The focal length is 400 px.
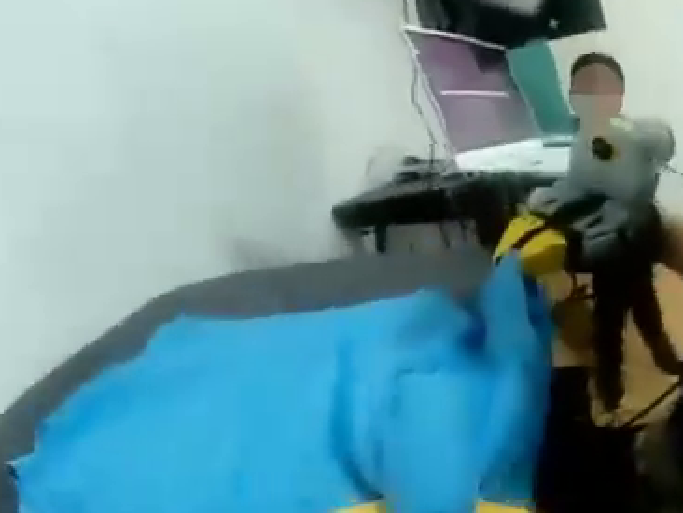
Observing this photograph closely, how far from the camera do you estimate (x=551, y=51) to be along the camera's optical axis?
2.426 feet

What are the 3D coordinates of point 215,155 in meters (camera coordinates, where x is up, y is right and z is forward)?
(0.264, -0.330, 0.964)

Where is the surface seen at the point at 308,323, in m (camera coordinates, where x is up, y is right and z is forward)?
(-0.059, -0.030, 0.348)

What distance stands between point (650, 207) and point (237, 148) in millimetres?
975

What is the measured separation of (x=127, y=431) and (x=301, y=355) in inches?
6.32

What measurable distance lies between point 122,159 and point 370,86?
47.72 inches

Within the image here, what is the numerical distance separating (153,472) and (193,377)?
0.366ft

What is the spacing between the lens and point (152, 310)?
665 mm

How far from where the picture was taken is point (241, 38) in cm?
102.1

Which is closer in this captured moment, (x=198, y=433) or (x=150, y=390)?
(x=198, y=433)

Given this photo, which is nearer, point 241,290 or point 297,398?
point 297,398

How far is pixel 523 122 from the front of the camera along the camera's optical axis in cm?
70.8

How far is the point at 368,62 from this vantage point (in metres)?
1.637

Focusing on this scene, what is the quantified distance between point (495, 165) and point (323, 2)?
1.244 m

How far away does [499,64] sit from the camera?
70.5 cm

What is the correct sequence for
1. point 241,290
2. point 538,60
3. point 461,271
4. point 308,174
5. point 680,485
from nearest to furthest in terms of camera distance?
point 680,485, point 461,271, point 241,290, point 538,60, point 308,174

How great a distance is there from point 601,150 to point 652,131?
5.3cm

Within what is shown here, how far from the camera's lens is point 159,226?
81.7 centimetres

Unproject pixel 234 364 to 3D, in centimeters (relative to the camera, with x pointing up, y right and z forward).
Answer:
(-8.9, -9.5, 32.5)

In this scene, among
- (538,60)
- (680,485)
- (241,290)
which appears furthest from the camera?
(538,60)

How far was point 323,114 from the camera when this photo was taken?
136.8 centimetres

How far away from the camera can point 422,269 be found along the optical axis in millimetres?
478

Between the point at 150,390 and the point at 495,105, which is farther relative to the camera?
the point at 495,105
